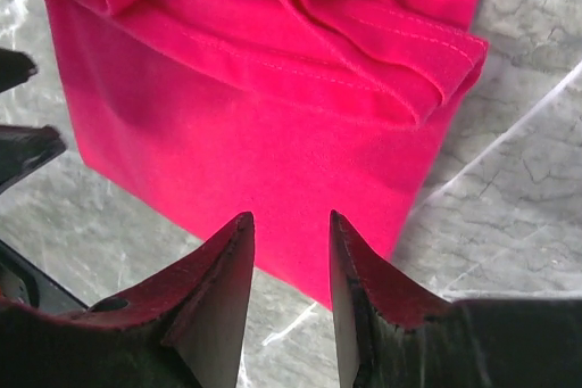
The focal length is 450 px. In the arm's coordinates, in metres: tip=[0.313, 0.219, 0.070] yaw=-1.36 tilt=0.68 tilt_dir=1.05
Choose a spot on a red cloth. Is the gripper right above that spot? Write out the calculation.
Red cloth: pixel (269, 58)
Going straight down, the gripper lands at: (341, 179)
Offset right in the picture ≈ -0.028 m
Offset up in the picture ≈ 0.046 m
Picture right, in the arm's axes = (cos(yaw), sin(yaw)) = (cos(-1.36), sin(-1.36)) = (0.209, -0.978)
Picture up, in the arm's axes = (-sin(yaw), cos(yaw)) = (0.978, 0.209)
Move = offset right * picture right + offset up * picture up = -0.028 * (0.209, -0.978) + 0.046 * (0.978, 0.209) = (0.039, 0.037) m
New position = tip + move = (0.313, 0.219) + (0.039, 0.037) = (0.352, 0.256) m
Distance to move = sqrt(0.039^2 + 0.037^2) = 0.054 m
Lined up (within 0.02 m)? 0.054 >= 0.02, so no
